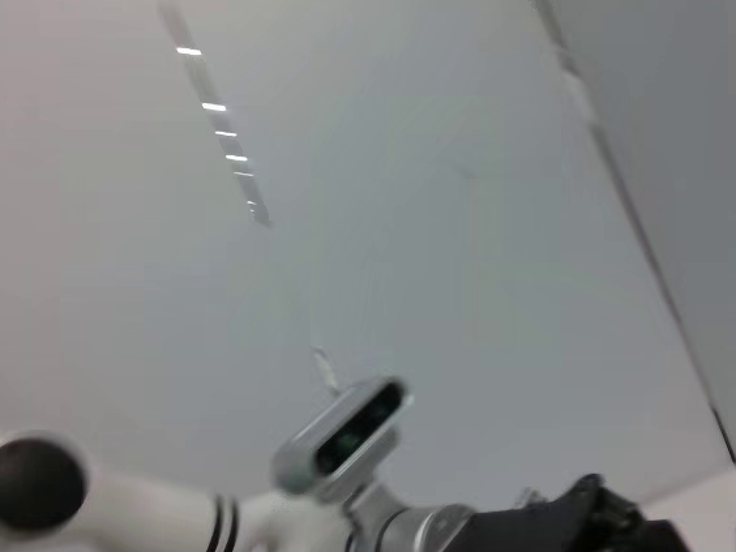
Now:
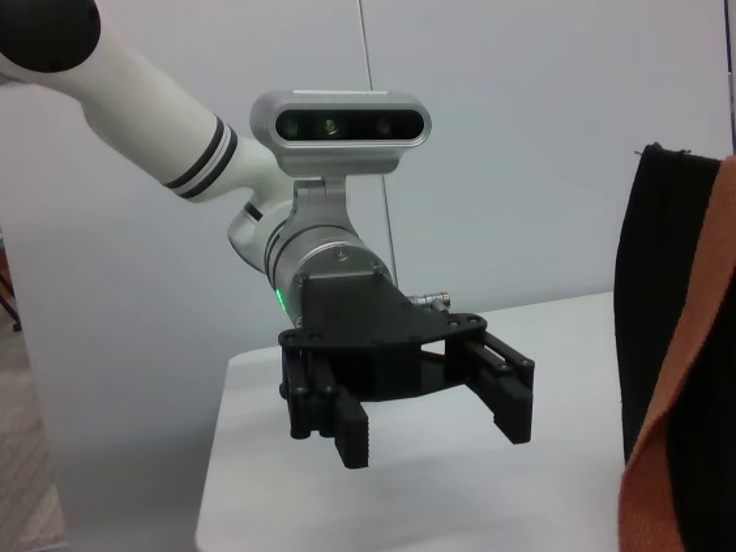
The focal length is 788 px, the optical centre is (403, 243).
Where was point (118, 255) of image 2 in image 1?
out of view
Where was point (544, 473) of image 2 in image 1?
out of view
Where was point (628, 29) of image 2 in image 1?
[554, 268]
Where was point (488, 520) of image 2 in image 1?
out of view
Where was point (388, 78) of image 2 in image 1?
[345, 370]
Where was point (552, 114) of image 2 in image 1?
[507, 361]
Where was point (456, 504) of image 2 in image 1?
out of view
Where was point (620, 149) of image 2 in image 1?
[581, 377]
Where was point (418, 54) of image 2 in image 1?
[367, 340]
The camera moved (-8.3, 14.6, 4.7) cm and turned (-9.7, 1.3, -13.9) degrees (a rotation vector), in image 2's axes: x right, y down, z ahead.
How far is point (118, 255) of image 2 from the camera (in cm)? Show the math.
Same point in image 1: out of view, so can't triangulate
Depth ≈ 83.7 cm
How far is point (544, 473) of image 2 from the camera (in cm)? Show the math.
Same point in image 1: out of view, so can't triangulate
Depth ≈ 48.7 cm
